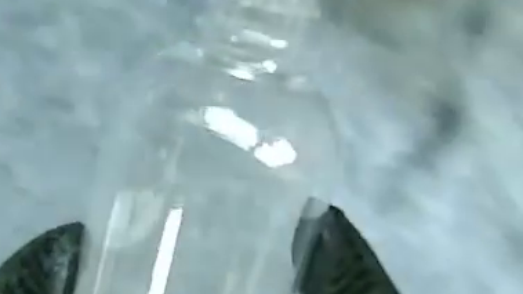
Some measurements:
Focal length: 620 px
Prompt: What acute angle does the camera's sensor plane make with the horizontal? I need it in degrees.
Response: 17

